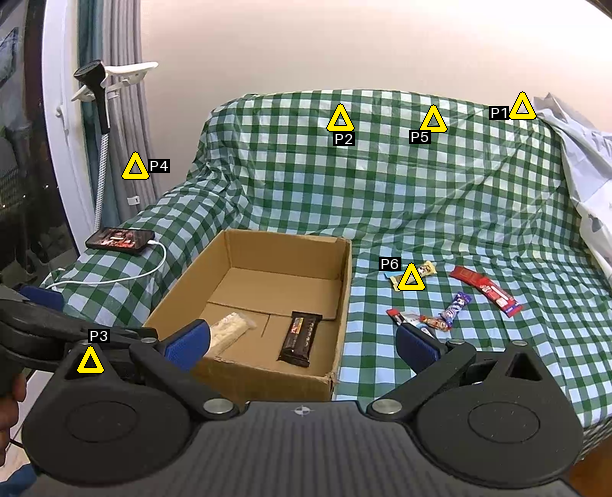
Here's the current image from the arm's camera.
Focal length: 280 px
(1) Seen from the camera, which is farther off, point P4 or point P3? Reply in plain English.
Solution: Between point P4 and point P3, the greater distance from the camera belongs to point P4.
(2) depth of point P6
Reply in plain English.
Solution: In camera coordinates, point P6 has a depth of 641 millimeters.
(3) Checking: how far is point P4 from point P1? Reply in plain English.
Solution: The Euclidean distance from point P4 to point P1 measures 1530 millimeters.
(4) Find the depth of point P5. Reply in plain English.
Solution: Seen from the camera, point P5 lies at a depth of 718 millimeters.
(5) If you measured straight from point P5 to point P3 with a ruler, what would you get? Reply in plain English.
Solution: The Euclidean distance from point P5 to point P3 measures 909 millimeters.
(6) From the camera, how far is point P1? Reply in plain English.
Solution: The camera is separated from point P1 by 710 millimeters.
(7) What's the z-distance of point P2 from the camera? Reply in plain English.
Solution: The depth at point P2 is 770 millimeters.
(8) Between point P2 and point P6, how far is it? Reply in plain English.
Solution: The distance from point P6 to point P2 is 497 millimeters.
